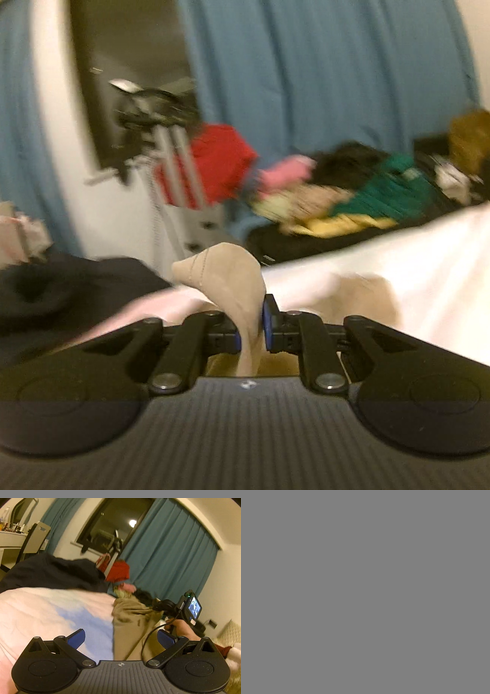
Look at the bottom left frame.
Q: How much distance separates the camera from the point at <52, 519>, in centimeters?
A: 106 centimeters
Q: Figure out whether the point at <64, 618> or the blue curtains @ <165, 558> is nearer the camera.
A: the point at <64, 618>
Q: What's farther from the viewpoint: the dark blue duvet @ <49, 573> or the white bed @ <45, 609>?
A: the dark blue duvet
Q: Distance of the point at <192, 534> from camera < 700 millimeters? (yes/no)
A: no
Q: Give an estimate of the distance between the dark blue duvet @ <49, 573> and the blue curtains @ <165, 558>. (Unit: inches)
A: 64 inches
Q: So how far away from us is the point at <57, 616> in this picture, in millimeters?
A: 269 millimeters
